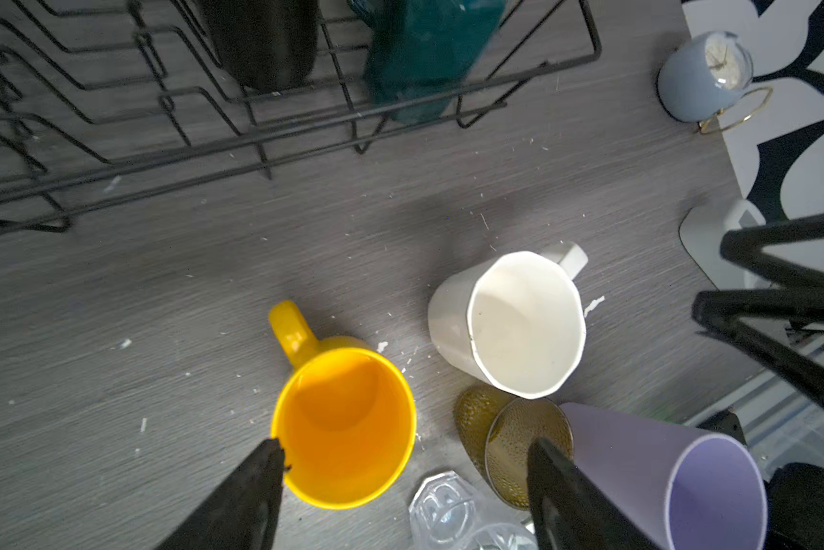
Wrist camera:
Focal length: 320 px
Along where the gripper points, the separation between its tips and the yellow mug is 14 cm.
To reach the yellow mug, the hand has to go left.
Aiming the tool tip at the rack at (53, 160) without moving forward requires 25 cm left and 5 cm up.
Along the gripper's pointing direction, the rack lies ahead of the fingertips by 19 cm.
